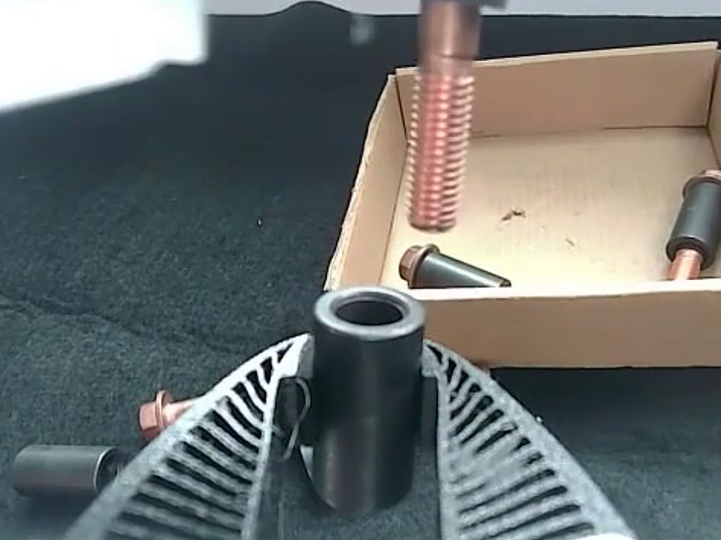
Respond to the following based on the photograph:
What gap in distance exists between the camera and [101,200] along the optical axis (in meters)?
0.417

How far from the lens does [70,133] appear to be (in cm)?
48.7

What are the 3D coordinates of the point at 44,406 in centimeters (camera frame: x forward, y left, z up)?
(30.2, 13.4, -5.8)

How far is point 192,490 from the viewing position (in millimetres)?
92

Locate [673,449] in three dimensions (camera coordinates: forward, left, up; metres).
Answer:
(0.226, -0.102, -0.059)

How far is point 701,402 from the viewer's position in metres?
0.236

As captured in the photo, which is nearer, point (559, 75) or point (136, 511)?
point (136, 511)

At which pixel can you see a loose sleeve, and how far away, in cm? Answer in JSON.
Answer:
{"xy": [64, 469], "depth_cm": 25.4}

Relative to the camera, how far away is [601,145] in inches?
13.40

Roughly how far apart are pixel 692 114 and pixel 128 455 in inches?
11.53

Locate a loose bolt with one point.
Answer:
[161, 412]

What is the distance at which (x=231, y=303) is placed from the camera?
0.323m

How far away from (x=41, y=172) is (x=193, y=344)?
0.720 feet

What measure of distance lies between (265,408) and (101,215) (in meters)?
0.328

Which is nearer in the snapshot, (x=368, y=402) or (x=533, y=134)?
(x=368, y=402)

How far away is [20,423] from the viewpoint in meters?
0.297

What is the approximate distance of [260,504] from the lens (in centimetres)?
9.4

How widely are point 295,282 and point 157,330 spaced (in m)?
0.066

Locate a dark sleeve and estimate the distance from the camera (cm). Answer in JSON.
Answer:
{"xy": [364, 416], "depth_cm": 11.9}

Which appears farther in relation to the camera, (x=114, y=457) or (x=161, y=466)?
(x=114, y=457)
